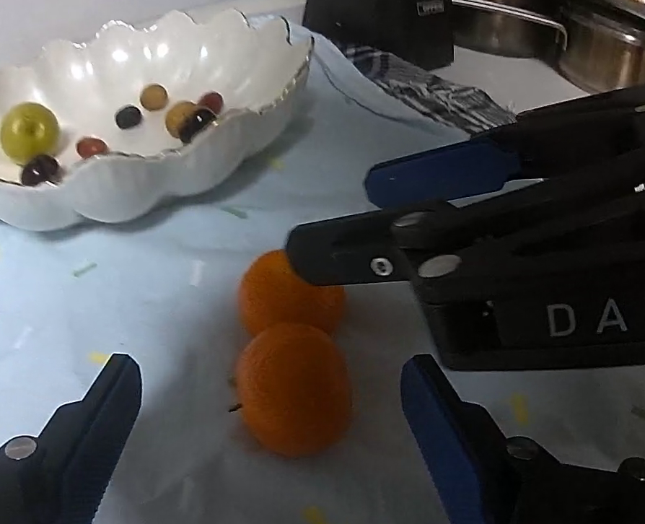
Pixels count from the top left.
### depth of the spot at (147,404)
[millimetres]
about 162 millimetres

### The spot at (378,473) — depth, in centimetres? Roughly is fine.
about 15 centimetres

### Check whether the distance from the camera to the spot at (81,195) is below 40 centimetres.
yep

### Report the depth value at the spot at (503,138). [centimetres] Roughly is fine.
about 14 centimetres

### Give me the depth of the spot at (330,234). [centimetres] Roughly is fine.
about 12 centimetres

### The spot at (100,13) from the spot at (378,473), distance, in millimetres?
about 448 millimetres

